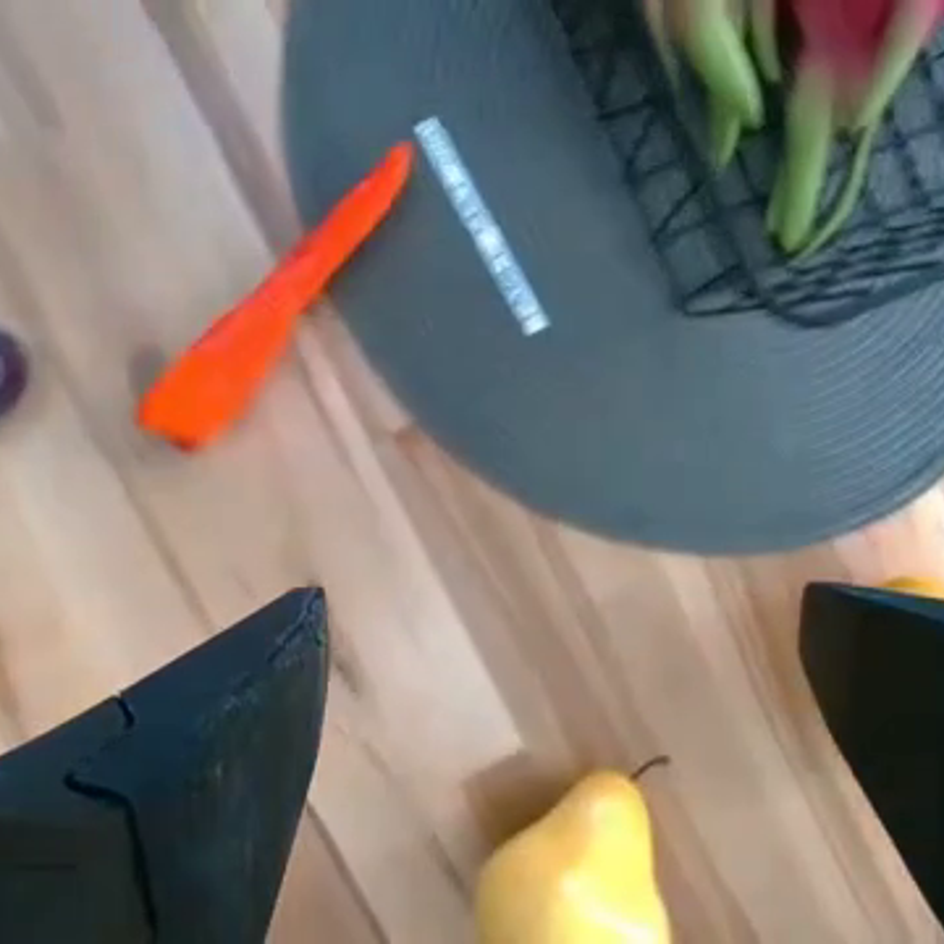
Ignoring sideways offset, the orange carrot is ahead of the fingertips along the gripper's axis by 23 centimetres.
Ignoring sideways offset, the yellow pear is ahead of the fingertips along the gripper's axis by 15 centimetres.
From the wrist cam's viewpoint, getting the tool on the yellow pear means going down.
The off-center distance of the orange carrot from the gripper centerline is 9 centimetres left.
